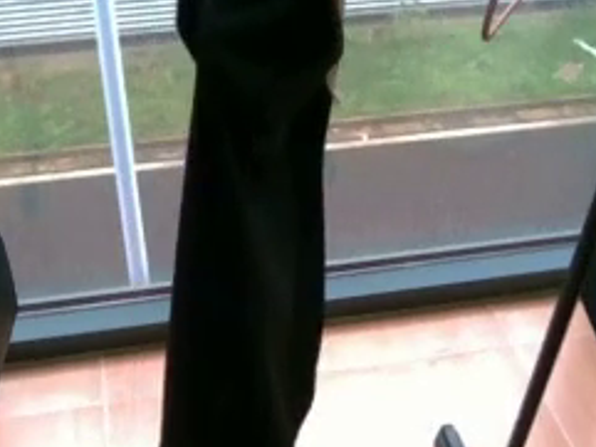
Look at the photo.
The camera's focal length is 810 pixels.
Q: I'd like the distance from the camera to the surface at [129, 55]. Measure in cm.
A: 126.3 cm
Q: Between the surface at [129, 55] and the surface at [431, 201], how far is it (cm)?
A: 65.2 cm
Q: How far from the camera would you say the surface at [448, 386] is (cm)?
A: 149.2 cm
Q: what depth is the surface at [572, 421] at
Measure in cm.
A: 146.7 cm
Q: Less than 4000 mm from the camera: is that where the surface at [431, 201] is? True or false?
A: true
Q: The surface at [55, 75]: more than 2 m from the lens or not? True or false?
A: false
